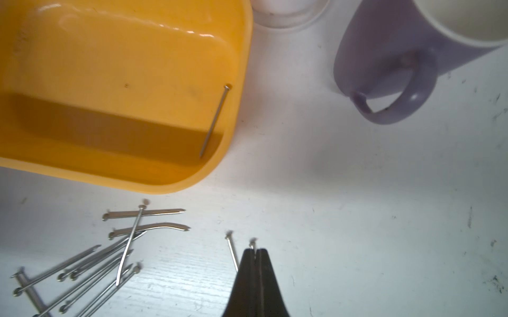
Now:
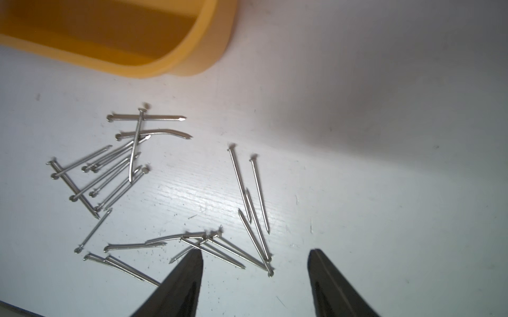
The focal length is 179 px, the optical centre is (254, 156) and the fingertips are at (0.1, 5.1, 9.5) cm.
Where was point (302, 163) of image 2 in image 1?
[294, 243]
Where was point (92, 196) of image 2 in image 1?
[62, 311]
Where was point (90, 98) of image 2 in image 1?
[86, 199]
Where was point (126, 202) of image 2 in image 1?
[106, 312]
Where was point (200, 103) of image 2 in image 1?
[199, 196]
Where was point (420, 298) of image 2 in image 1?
out of view
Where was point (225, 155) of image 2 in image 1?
[223, 243]
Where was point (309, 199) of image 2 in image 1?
[305, 278]
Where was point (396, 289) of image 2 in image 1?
out of view
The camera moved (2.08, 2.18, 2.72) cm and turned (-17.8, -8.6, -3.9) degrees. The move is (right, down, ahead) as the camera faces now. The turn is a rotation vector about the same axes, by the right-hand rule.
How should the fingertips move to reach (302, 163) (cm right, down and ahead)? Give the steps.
Same point in image 1: (294, 243)
Lens distortion: small, but non-square pixels can throw off triangulation
Depth by eye ≈ 16.3 cm
Right of the camera = (x - centre x) × depth / focal length = (302 - 254) × 16.3 / 179 = 4.4 cm
Down from the camera = (y - centre y) × depth / focal length = (163 - 156) × 16.3 / 179 = 0.6 cm
Offset = (right, down, depth) - fingertips = (4.4, 0.6, 16.3) - (0.1, 5.1, 9.5) = (4.3, -4.5, 6.8) cm
Between the fingers? no
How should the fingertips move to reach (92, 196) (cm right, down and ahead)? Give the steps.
Same point in image 1: (62, 311)
Lens distortion: small
Corrected for the turn = (62, 311) rotated by (17.8, 8.6, 3.9) degrees = (130, 212)
Parallax in x = 130 - 92 = 38 px
Pixels from centre = 130 - 254 = -124 px
Depth = (focal length × move right - pixels from centre × move ahead) / parallax = (179 × 2.08 - (-124) × 2.72) / 38 = (372.32 - (-337.28)) / 38 = 709.6 / 38 = 18.7 cm
Right of the camera ≈ -17.1 cm
Down from the camera ≈ 3.9 cm
Offset = (right, down, depth) - fingertips = (-17.1, 3.9, 18.7) - (0.1, 5.1, 9.5) = (-17.2, -1.2, 9.2) cm
Between the fingers? no
